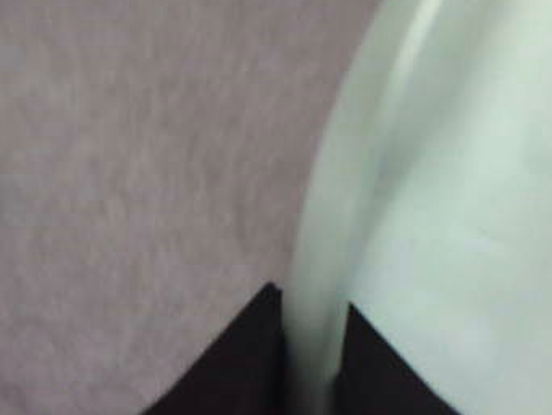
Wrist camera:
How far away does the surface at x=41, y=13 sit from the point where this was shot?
10.5 inches
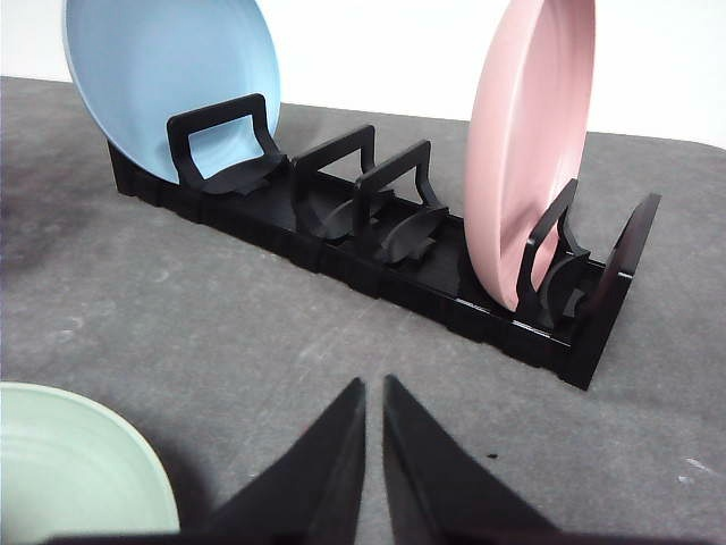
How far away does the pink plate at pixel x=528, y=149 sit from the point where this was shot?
14.0 inches
